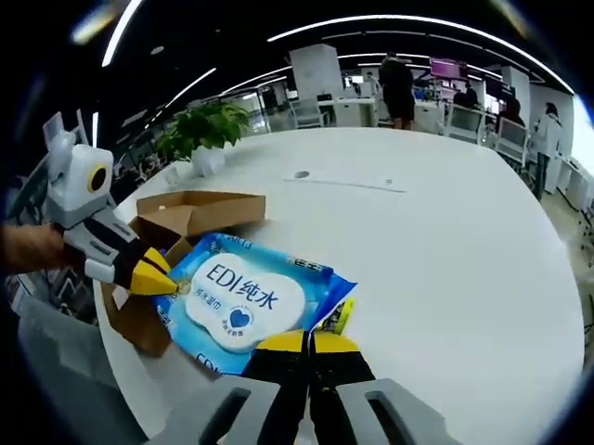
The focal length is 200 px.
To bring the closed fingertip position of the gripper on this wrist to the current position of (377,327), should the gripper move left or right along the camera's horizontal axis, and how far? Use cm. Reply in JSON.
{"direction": "right", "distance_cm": 6.2}

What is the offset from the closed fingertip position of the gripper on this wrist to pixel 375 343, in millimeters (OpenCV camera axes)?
(57, 48, 36)

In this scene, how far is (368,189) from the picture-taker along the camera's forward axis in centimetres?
37.2

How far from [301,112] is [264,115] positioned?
8.441 ft

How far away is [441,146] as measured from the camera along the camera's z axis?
21.01 inches

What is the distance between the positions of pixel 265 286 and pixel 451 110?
239.6 cm

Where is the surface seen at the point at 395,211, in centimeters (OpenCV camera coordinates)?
(15.3, -4.4, 30.5)

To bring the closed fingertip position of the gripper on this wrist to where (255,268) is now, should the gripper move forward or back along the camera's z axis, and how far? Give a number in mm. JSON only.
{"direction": "forward", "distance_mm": 34}

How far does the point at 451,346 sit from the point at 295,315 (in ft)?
0.54

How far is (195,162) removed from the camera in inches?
25.53

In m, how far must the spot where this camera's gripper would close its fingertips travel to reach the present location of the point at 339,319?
0.07

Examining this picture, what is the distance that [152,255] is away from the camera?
6.03 inches

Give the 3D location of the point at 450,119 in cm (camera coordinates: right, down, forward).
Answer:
(156.9, -128.9, 138.8)

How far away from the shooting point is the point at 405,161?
1.489ft

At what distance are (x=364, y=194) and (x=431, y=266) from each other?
199 millimetres

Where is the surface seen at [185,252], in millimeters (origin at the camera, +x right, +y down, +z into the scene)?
(-149, 18, 211)

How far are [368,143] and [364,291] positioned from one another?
58.4cm

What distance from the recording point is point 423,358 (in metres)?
0.14

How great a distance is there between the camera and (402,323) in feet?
0.56

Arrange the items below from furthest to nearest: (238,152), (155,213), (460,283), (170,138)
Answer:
(238,152), (170,138), (155,213), (460,283)

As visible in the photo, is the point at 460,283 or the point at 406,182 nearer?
the point at 460,283

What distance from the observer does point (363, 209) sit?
328 millimetres

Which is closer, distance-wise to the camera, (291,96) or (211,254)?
(211,254)

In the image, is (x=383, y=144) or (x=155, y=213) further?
(x=383, y=144)

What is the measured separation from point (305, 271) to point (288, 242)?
0.514 feet

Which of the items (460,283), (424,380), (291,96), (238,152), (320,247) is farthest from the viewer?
(291,96)

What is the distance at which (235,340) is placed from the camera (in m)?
0.12
